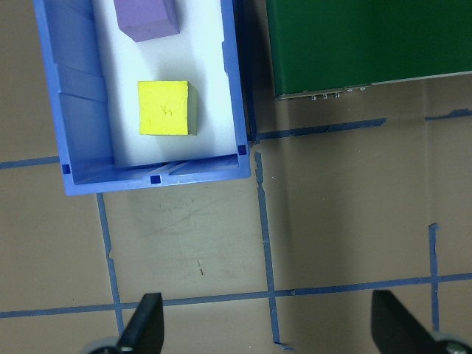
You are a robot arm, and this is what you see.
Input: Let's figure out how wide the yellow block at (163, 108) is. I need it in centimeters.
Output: Looks like 7.3 centimeters.
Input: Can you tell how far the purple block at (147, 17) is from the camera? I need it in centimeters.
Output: Estimated at 40.0 centimeters.
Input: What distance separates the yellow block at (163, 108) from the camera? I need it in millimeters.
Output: The depth is 408 millimeters.
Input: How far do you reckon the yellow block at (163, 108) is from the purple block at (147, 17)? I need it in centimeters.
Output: They're about 10.7 centimeters apart.
